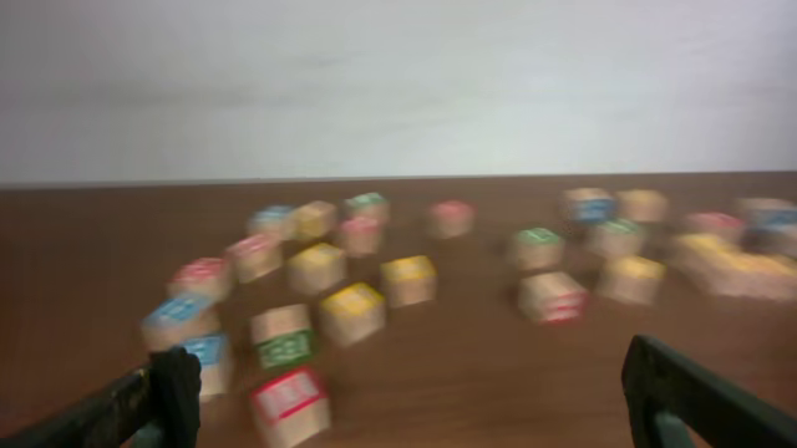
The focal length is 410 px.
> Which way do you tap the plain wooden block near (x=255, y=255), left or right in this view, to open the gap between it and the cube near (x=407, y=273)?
Left.
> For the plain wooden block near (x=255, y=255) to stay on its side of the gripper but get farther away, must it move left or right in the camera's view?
Left.
